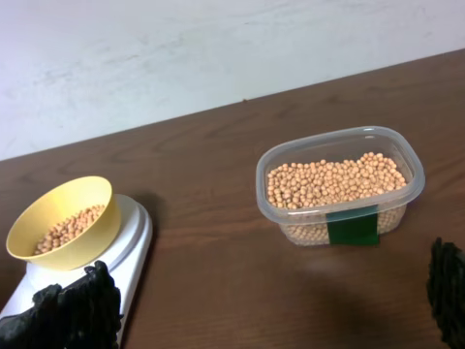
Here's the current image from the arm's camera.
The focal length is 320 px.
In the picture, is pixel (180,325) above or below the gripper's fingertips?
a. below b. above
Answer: a
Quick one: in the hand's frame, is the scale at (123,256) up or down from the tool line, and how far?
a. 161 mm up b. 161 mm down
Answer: b
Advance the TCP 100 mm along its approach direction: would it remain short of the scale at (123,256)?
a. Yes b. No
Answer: a
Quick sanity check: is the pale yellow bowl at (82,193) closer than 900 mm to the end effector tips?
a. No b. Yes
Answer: b
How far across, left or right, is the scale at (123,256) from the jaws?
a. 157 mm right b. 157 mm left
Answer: b
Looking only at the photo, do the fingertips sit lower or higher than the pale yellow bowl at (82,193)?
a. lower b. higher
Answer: a
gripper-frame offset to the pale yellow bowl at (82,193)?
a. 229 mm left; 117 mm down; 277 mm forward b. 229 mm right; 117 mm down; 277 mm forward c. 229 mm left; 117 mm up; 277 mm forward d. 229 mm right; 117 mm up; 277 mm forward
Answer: a
